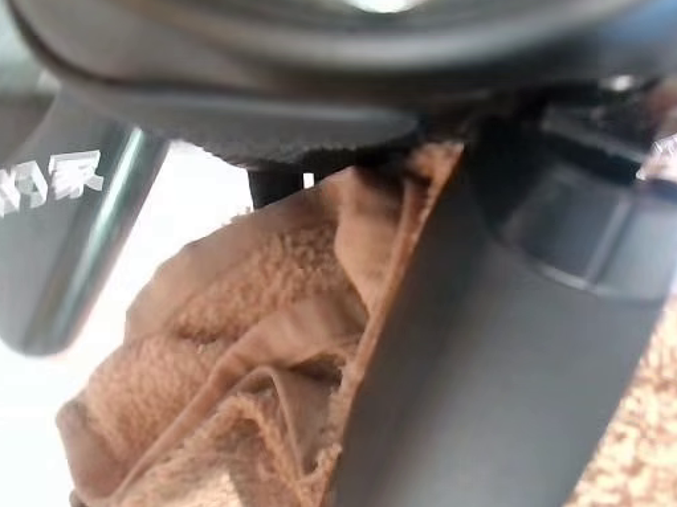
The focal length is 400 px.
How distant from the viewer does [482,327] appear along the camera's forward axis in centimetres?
5.8

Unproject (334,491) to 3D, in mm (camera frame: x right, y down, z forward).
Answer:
(-1, 46, 74)

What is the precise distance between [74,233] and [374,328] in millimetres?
270

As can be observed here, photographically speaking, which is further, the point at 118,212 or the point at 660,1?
the point at 118,212

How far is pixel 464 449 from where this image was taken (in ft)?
0.196

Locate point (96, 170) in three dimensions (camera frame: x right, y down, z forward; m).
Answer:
(-0.149, -0.050, 0.262)

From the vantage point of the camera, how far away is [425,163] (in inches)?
2.90

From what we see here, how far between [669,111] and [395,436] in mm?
63

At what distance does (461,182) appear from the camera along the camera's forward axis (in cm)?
6.1

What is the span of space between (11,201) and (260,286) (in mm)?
231

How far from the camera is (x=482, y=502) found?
2.38 inches

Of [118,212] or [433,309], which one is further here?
[118,212]

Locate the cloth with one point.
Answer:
[211,388]

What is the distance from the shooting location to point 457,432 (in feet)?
0.196

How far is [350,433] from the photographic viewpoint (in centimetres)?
7.4

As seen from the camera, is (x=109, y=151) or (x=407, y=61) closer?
(x=407, y=61)

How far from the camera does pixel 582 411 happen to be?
57mm
